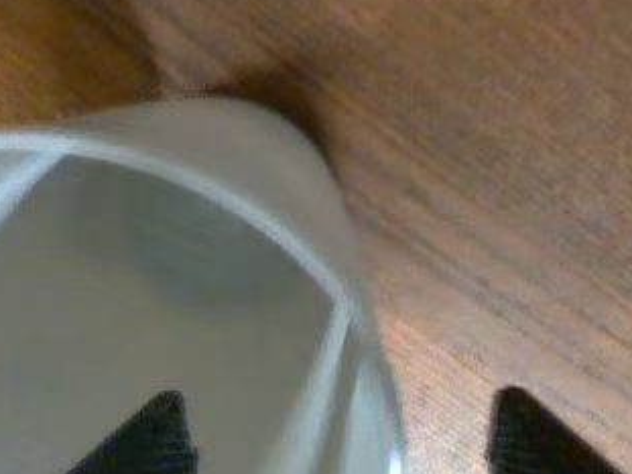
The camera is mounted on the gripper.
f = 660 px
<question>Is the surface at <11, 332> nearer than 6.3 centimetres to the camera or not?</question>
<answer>No</answer>
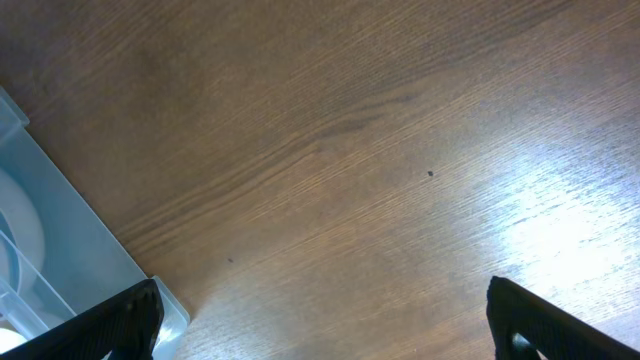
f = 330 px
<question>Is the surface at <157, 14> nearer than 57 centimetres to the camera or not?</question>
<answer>Yes</answer>
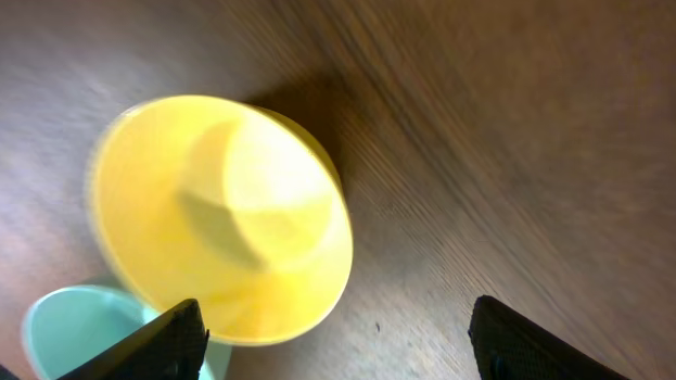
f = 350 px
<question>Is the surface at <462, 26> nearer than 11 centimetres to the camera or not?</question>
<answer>No</answer>
